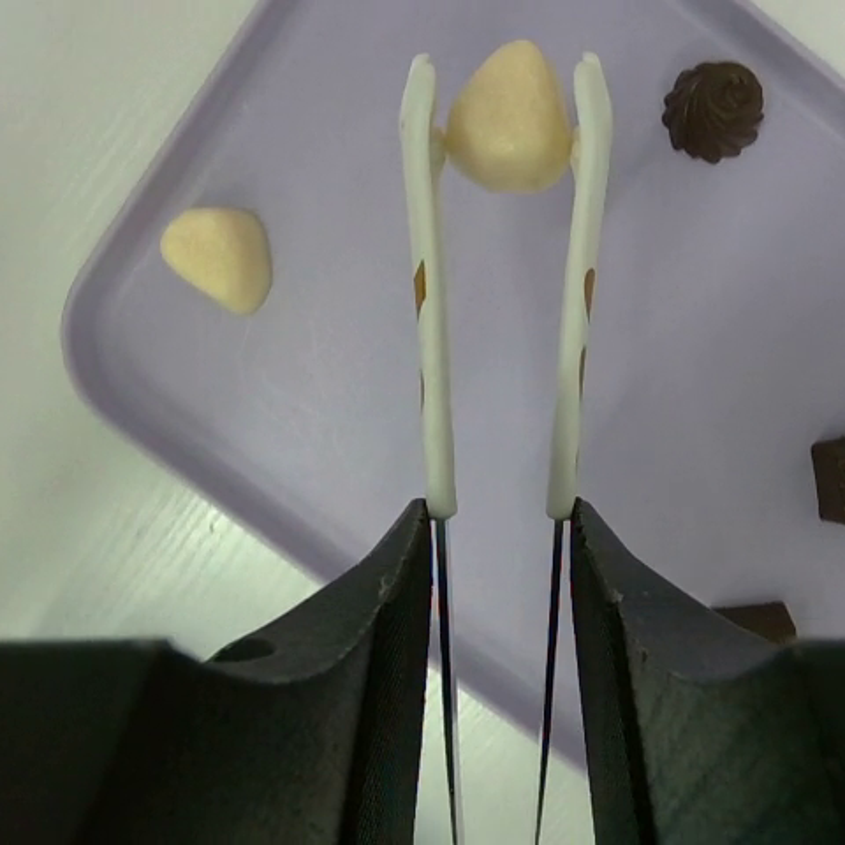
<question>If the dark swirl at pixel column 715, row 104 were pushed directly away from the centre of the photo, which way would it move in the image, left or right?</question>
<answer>right</answer>
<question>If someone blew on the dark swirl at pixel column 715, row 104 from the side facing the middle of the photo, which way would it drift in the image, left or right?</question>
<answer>right</answer>
